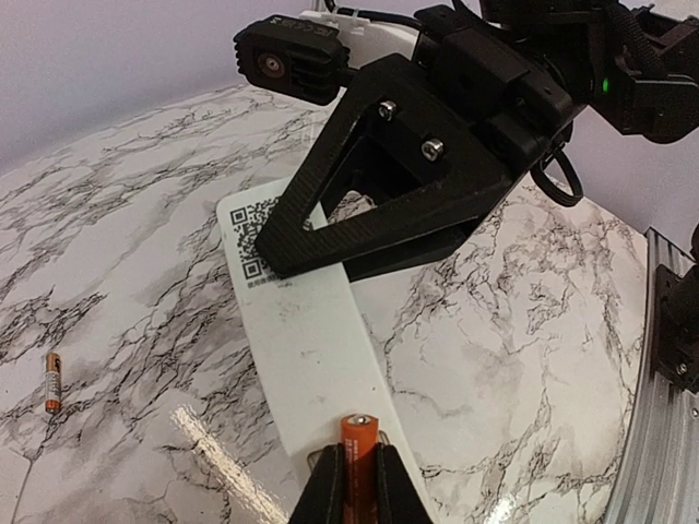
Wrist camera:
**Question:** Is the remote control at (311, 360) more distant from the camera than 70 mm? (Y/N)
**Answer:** Y

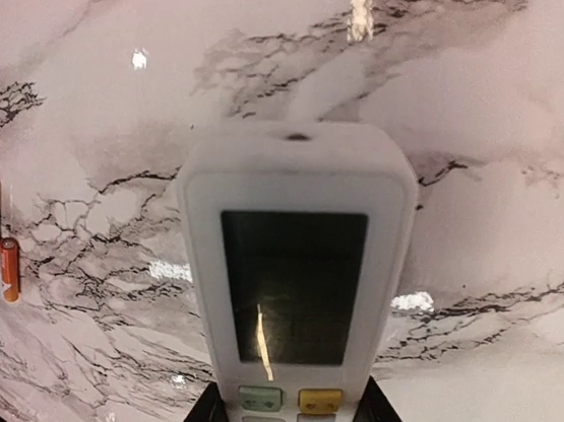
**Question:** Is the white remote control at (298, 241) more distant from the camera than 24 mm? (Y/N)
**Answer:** Y

